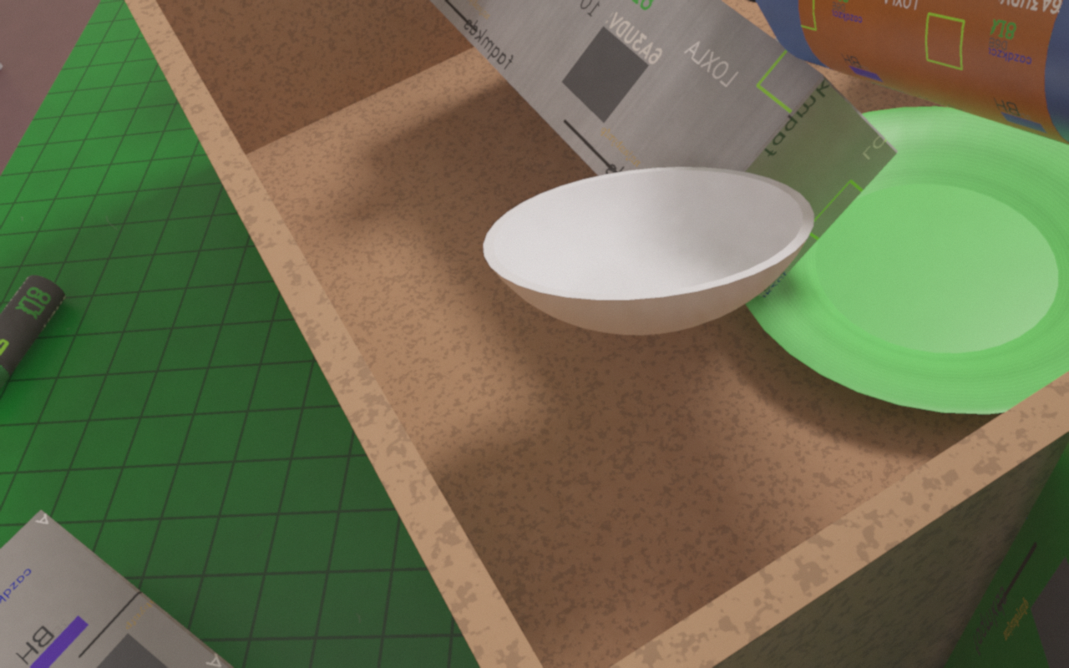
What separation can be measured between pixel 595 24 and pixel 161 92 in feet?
1.03

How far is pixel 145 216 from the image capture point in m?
0.48

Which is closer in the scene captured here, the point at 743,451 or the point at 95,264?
the point at 743,451

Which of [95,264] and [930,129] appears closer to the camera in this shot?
[930,129]

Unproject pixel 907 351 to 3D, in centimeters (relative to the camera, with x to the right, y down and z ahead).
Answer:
(13.8, 0.7, 34.4)

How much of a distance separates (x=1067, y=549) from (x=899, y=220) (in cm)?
27.0

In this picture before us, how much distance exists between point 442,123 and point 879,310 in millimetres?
239

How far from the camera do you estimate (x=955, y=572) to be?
0.17 m

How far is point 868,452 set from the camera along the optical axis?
12.89 inches

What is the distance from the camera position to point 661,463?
0.34 metres

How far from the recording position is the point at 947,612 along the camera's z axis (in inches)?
7.31

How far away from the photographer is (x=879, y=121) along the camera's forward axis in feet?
1.33

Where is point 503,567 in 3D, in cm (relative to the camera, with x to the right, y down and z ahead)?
(-1.1, 8.1, 32.3)

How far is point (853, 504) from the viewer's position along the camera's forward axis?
1.039ft

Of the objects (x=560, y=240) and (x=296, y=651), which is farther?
(x=296, y=651)

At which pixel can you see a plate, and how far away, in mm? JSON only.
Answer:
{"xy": [939, 270], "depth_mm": 367}

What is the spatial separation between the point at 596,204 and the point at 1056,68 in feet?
0.47

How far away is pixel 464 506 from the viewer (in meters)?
0.34
